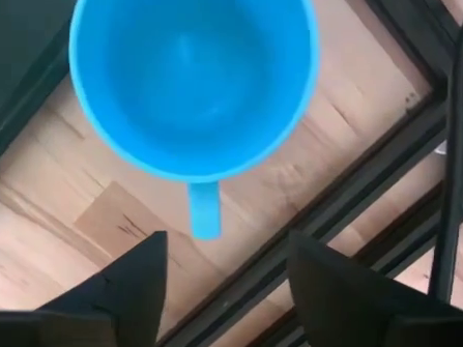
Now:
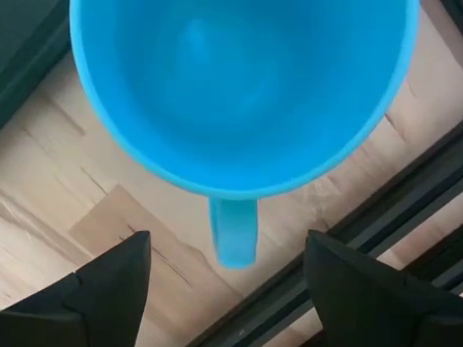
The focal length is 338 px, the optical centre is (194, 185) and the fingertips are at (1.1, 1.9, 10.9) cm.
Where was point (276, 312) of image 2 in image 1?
[254, 285]
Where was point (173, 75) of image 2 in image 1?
[156, 86]
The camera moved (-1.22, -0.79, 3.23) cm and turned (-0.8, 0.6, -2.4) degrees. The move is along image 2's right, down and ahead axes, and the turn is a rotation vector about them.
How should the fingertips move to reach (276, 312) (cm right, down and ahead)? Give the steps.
In image 1: (254, 285)
Lens distortion: small
With the camera's turn undone = (254, 285) rotated by (0.8, -0.6, 2.4) degrees = (246, 282)
Parallax in x = 246 - 276 = -30 px
Pixels from centre = 246 - 194 = 52 px
Depth = (focal length × move right - pixels from centre × move ahead) / parallax = (338 × (-1.22) - 52 × 3.23) / (-30) = (-412.36 - 167.96) / (-30) = -580.32 / (-30) = 19.3 cm
Right of the camera = (x - centre x) × depth / focal length = (276 - 194) × 19.3 / 338 = 4.7 cm
Down from the camera = (y - centre y) × depth / focal length = (312 - 185) × 19.3 / 338 = 7.3 cm
From the fingertips = (right, down, depth) - fingertips = (4.7, 7.3, 19.3) - (1.1, 1.9, 10.9) = (3.6, 5.4, 8.4) cm
If I closed now, would that point be between the fingertips? no
